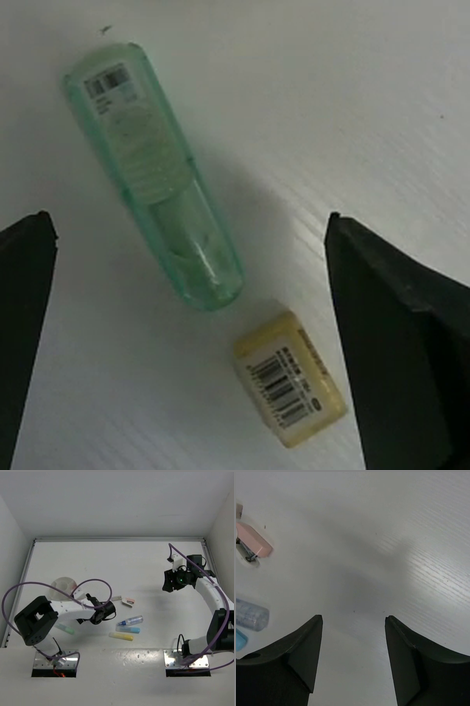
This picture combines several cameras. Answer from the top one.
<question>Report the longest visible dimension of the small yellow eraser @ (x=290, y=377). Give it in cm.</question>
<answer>Around 3.6 cm long.</answer>
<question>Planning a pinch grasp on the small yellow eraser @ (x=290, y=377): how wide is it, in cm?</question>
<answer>2.4 cm or so.</answer>
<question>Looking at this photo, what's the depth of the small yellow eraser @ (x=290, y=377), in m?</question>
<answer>Roughly 0.182 m.</answer>
